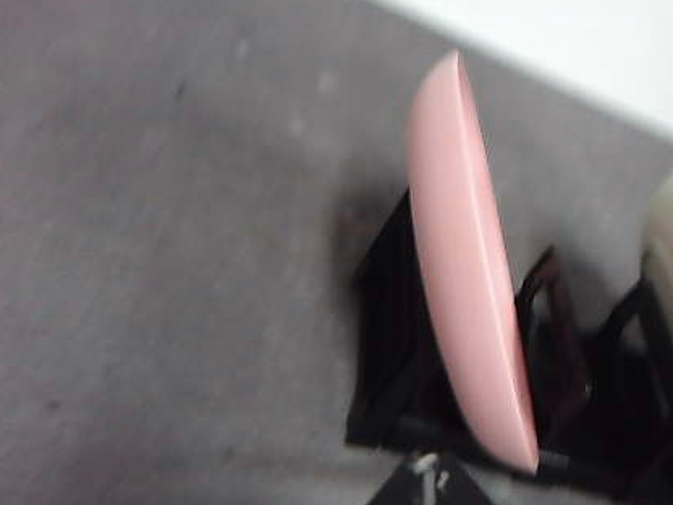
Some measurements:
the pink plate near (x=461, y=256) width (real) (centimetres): 3.2
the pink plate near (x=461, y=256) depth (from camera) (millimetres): 262
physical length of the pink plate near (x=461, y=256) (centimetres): 16.0
